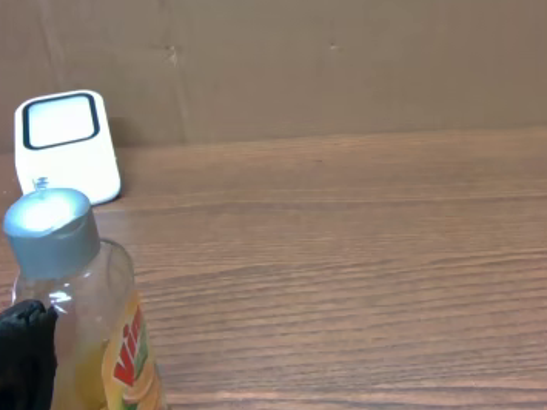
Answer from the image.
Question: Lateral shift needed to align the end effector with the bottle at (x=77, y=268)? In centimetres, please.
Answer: 9.2 cm left, more or less.

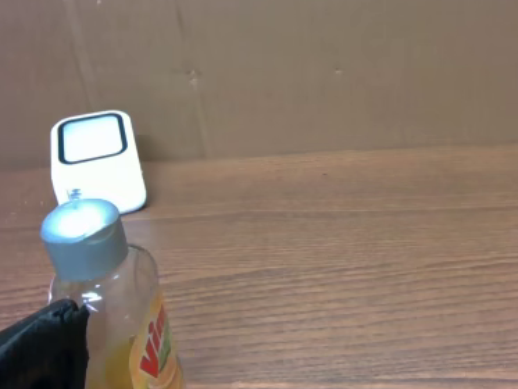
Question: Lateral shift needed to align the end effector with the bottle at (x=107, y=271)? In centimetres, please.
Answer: 9.2 cm left, more or less.

